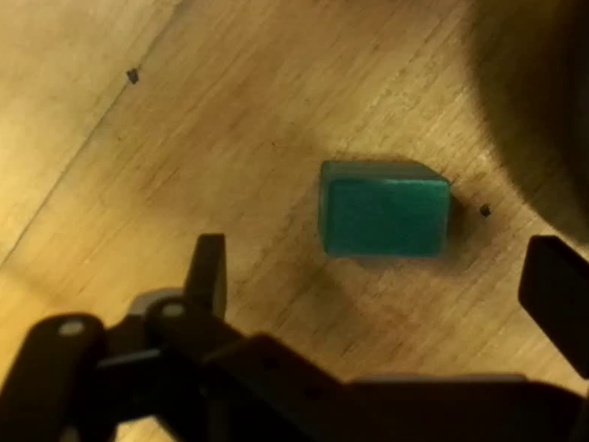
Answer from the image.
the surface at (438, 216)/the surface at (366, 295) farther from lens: the surface at (366, 295)
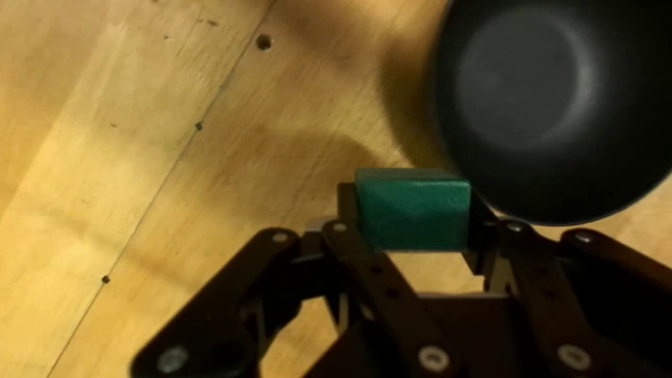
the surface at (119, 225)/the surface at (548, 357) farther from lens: the surface at (119, 225)
